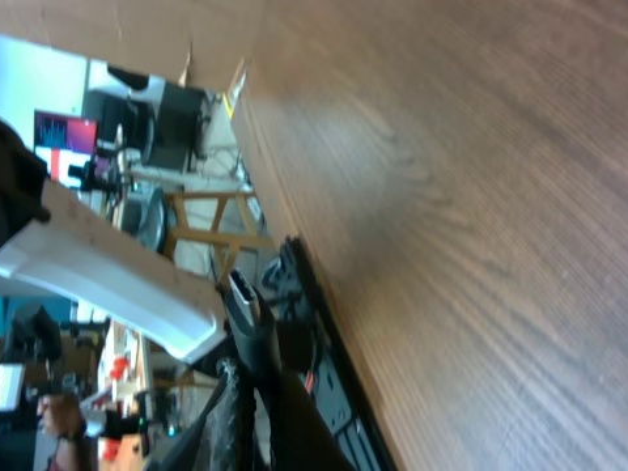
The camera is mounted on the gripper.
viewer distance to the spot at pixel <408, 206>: 0.41 m.
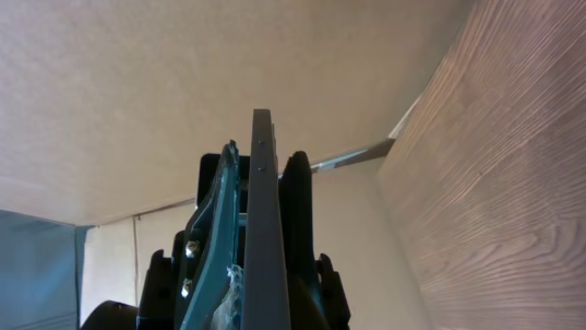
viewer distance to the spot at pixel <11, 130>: 0.42 m.
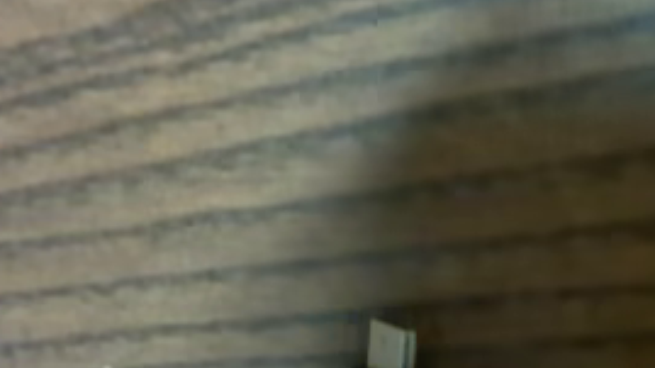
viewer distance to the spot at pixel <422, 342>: 0.10 m.
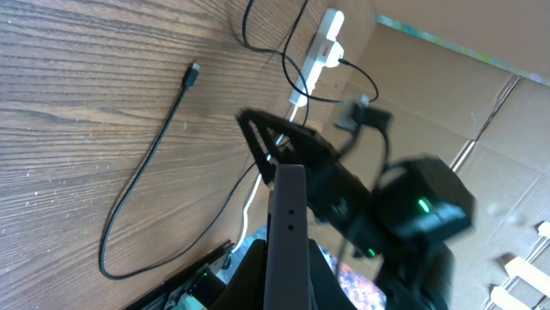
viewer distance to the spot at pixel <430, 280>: 0.27 m.
